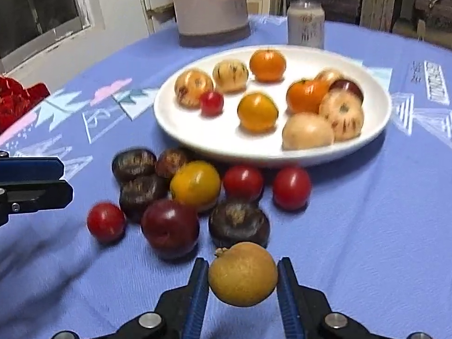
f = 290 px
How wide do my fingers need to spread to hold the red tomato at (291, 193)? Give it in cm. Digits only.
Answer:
2.9
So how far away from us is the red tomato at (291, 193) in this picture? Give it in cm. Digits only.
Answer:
20.4
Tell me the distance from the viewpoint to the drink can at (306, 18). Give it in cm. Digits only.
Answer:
39.7
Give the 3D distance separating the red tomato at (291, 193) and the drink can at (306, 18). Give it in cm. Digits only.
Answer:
35.5
